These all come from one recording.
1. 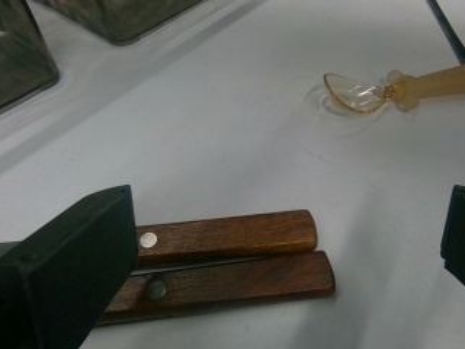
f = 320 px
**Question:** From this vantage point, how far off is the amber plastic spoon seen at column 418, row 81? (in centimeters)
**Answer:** about 17.1 cm

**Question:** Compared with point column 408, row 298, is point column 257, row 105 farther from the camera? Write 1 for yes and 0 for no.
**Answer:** 1

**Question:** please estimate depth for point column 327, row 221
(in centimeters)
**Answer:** about 13.2 cm

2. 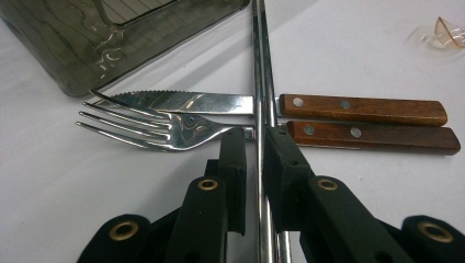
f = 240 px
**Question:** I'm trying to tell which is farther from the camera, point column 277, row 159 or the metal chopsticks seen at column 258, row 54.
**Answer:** the metal chopsticks seen at column 258, row 54

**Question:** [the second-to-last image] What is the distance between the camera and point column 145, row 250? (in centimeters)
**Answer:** about 11.3 cm

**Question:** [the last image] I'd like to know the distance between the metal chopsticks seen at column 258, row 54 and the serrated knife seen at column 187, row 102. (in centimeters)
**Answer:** about 6.2 cm

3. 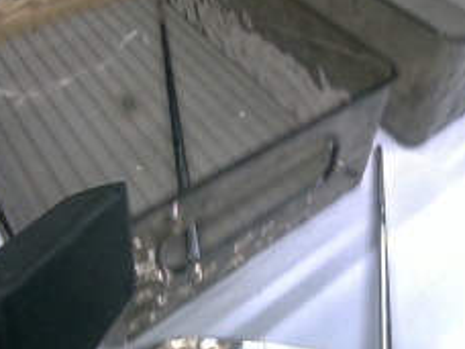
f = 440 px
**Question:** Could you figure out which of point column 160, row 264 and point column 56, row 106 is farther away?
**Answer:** point column 56, row 106

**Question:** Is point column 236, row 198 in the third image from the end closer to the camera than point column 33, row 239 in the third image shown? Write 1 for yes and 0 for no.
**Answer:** 0

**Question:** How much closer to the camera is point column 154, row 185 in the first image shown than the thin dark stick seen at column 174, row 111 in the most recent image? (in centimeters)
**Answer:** 13.2 cm

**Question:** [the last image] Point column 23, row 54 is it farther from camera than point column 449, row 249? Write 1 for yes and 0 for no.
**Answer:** 1

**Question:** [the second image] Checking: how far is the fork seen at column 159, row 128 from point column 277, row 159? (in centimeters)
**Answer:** about 7.6 cm

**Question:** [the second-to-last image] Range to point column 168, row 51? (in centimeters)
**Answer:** about 16.0 cm

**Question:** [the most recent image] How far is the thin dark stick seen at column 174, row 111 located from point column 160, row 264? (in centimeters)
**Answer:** about 13.2 cm

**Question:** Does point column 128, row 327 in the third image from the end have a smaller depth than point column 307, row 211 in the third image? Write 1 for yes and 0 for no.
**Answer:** 1

